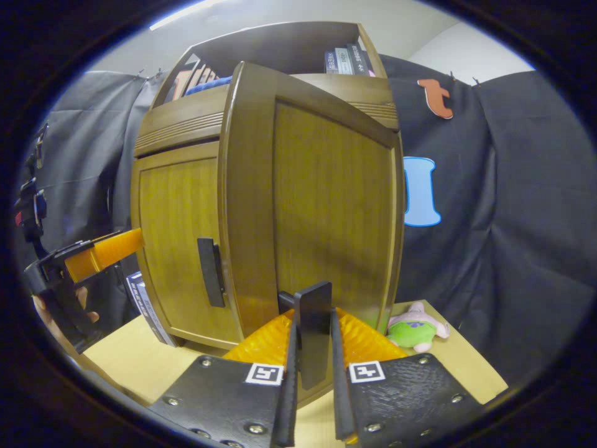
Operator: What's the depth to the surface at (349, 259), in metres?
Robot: About 0.248 metres from the camera.
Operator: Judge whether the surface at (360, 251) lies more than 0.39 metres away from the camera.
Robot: No.
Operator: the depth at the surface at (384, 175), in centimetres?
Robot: That's 27.9 centimetres.
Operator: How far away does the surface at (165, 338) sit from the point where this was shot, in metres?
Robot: 0.405 metres, roughly.
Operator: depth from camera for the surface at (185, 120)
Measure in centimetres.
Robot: 30.5 centimetres, roughly.
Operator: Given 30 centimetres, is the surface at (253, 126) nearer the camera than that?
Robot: Yes.
